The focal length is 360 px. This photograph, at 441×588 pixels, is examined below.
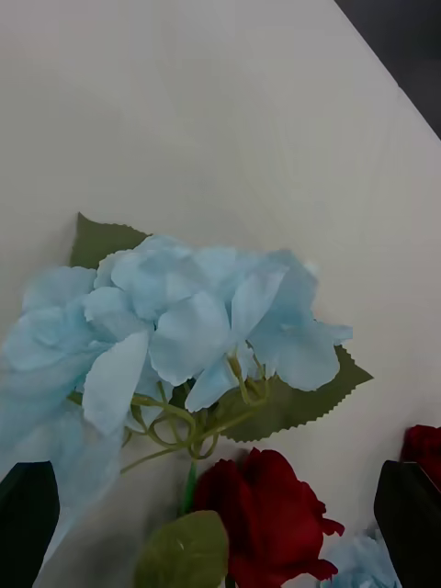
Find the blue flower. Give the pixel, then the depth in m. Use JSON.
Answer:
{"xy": [185, 322], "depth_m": 0.119}

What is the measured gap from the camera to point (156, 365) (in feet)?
0.387

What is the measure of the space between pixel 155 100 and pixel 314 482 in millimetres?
284

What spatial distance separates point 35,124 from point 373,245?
0.847ft

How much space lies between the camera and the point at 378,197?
11.91 inches

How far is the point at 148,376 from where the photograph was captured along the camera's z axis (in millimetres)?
128

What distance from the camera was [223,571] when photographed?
0.538ft

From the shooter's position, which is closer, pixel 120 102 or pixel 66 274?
pixel 66 274

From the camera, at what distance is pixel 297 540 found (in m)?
0.181

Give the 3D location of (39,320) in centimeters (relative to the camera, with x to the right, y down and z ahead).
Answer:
(-7.1, 1.0, 14.2)

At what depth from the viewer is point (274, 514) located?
0.180 m

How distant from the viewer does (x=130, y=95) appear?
0.607 ft

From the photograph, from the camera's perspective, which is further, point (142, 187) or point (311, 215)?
point (311, 215)

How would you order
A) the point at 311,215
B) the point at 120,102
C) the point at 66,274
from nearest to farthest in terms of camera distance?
the point at 66,274 → the point at 120,102 → the point at 311,215

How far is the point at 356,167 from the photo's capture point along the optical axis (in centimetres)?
28.5

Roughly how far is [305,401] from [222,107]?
196 millimetres

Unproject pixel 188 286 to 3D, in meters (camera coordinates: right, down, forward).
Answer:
(-0.010, -0.003, 0.121)

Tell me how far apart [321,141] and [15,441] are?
10.21 inches
